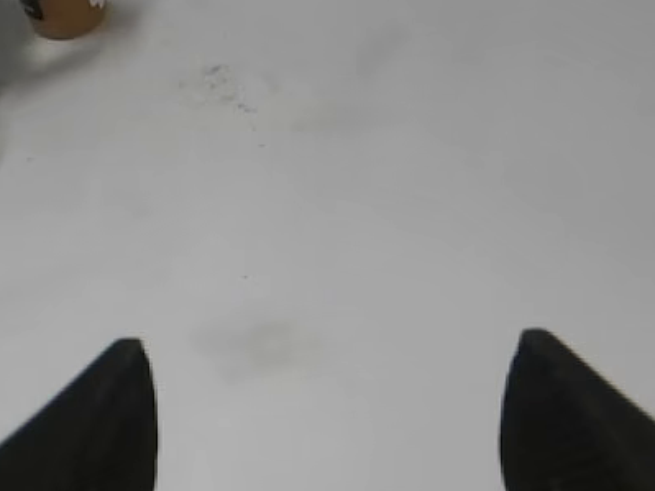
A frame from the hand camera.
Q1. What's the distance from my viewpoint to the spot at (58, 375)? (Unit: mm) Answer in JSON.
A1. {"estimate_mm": 380}

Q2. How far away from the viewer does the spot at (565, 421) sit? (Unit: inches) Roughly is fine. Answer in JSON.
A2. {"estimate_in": 4}

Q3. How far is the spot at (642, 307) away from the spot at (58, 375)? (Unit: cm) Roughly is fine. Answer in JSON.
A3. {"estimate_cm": 28}

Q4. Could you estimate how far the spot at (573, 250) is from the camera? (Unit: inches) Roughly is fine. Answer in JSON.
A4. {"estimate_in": 16}

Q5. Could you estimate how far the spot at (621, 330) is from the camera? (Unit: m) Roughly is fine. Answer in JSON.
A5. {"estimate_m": 0.38}

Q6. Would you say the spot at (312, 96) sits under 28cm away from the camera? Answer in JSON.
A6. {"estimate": false}

